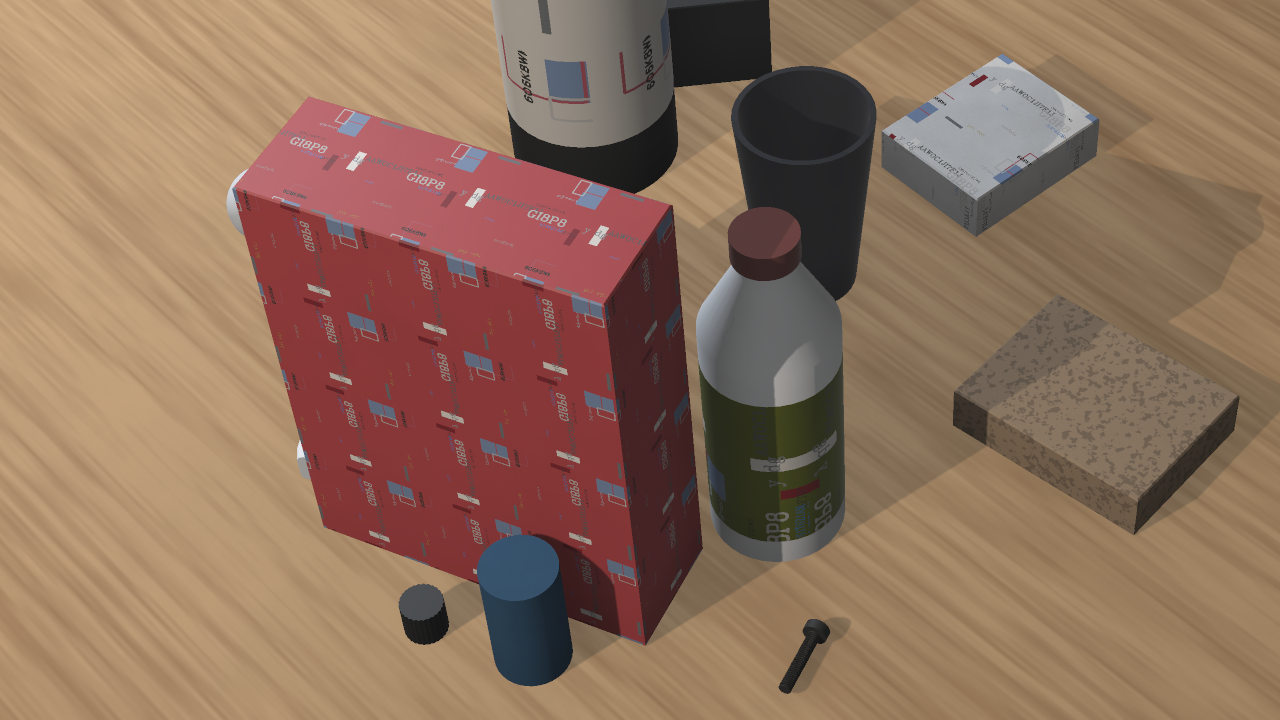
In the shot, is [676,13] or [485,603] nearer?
[485,603]

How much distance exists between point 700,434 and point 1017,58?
310 mm

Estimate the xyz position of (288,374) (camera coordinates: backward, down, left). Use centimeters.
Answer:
(-108.1, 0.6, 15.3)

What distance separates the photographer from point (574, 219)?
97.2 centimetres

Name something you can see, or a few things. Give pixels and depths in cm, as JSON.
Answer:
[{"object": "bolt", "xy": [812, 638], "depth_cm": 109.3}, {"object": "box", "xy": [989, 144], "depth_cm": 126.4}]

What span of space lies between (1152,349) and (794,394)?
213 millimetres

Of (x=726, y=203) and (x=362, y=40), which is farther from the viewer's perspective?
(x=362, y=40)

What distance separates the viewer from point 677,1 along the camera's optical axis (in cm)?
131.2

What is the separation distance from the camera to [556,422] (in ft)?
3.317

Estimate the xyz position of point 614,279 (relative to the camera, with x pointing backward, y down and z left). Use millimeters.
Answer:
(-949, -31, 10)

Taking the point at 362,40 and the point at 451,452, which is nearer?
the point at 451,452

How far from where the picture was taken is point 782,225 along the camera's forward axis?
1019 mm

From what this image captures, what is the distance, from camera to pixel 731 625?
111.0 centimetres

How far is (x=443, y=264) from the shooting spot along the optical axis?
0.969m

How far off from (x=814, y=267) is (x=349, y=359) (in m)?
0.266

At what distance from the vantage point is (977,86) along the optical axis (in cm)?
129.4

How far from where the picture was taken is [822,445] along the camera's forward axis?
108.2 centimetres

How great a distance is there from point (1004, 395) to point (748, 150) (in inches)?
6.49
